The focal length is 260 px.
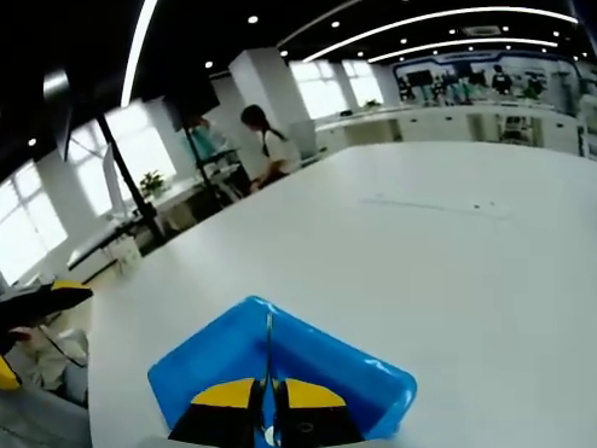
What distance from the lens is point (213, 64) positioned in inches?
140.64

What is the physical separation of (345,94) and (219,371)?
6.284 meters

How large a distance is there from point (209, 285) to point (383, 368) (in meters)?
0.316

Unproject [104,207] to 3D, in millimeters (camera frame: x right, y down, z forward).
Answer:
(-2944, -360, 3098)

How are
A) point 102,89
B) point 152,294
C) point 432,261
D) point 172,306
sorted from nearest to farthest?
point 432,261, point 172,306, point 152,294, point 102,89

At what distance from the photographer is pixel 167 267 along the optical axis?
50.2 cm

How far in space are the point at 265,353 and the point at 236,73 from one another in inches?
176.15

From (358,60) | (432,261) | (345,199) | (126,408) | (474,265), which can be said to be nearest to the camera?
(126,408)

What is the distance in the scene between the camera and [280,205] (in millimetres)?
633

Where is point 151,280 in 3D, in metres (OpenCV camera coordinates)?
(-0.307, 0.114, 0.461)

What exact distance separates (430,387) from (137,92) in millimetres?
4754

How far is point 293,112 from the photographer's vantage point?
12.757 ft

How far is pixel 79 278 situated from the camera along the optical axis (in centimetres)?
284.8

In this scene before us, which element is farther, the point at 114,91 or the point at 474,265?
the point at 114,91

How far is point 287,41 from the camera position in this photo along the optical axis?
360.3 cm

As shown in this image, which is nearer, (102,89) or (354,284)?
(354,284)

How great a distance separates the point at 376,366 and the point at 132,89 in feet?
15.076

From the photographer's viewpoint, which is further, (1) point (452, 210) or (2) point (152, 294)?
(2) point (152, 294)

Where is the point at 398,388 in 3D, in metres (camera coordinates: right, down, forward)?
(0.057, 0.085, 0.109)

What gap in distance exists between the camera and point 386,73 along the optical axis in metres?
5.871

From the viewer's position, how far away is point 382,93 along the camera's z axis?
5.841 metres

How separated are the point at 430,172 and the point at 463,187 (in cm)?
13.7

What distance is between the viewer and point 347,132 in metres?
2.915
